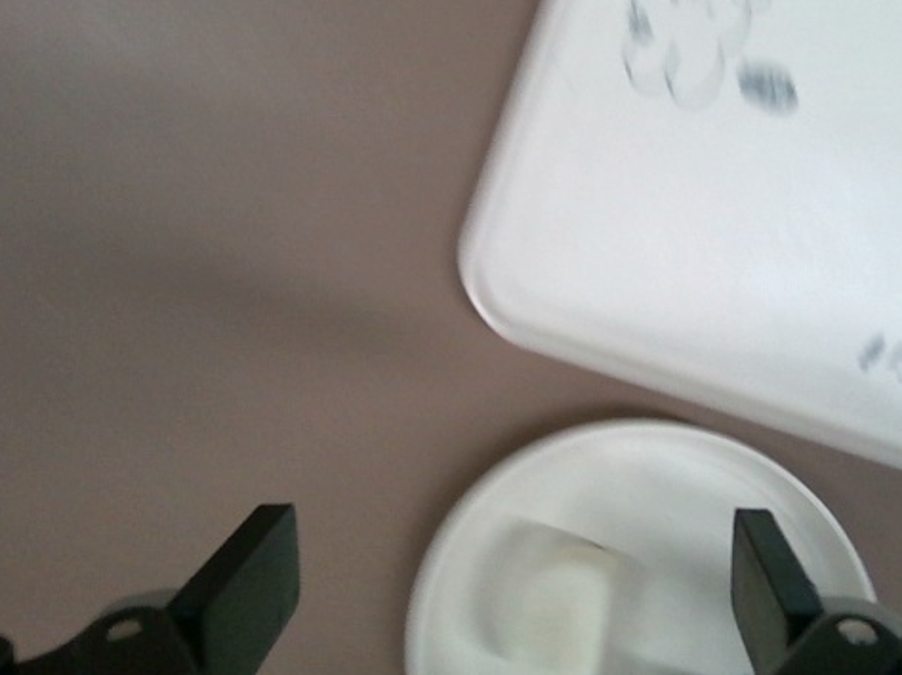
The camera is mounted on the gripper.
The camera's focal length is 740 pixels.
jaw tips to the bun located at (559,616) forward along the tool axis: 15.7 centimetres
